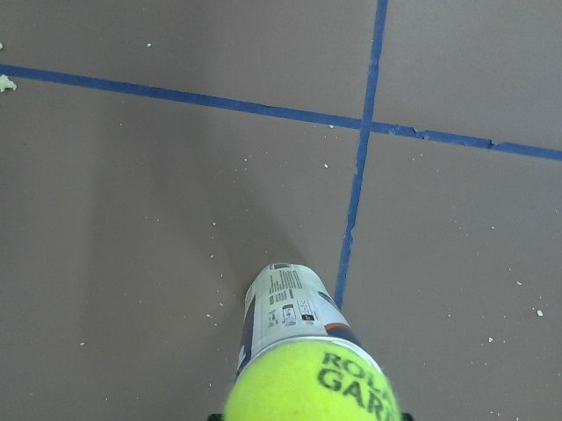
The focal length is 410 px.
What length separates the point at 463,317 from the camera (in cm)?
41.0

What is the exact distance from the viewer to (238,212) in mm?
392

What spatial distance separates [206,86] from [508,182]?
1.013 feet

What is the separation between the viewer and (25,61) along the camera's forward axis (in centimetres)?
37.6

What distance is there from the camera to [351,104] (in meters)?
0.390

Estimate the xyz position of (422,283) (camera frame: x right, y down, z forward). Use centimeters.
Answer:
(14.1, 7.1, 40.6)

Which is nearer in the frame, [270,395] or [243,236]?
[270,395]

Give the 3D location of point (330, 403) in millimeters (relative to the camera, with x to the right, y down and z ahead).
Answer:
(19, 73, 154)

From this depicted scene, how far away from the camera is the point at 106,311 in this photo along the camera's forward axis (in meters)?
0.394

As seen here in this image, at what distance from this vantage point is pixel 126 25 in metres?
0.377

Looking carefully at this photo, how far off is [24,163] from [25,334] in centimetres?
16.5

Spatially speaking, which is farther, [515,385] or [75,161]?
[515,385]

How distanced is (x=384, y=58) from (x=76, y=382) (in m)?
0.433

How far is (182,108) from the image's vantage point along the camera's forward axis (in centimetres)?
38.4

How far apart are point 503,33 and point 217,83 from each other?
280 millimetres

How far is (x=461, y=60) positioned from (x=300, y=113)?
0.537ft

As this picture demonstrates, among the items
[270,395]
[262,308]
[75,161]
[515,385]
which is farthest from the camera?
[515,385]

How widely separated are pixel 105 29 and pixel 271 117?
0.173 m

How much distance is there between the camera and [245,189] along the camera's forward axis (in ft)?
1.284

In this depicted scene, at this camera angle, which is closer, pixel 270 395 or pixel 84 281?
pixel 270 395

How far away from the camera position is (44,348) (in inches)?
15.50

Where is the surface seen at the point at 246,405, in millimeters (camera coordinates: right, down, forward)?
(-14, 78, 164)

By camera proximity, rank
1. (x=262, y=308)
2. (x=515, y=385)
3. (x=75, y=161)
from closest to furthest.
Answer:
1. (x=262, y=308)
2. (x=75, y=161)
3. (x=515, y=385)
